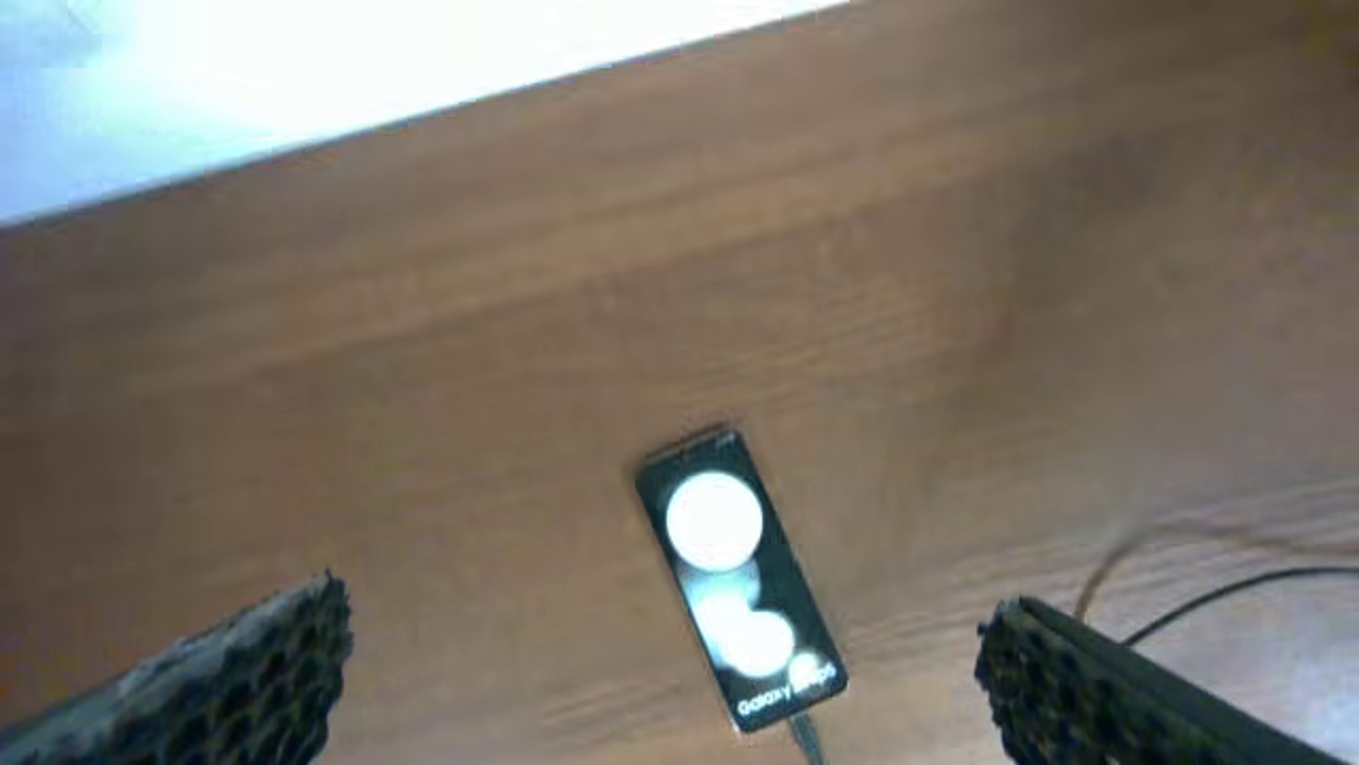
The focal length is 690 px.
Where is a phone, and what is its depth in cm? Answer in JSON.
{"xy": [761, 630], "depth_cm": 40.2}
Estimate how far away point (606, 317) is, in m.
0.447
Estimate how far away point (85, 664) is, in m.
0.422
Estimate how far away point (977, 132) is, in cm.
45.9
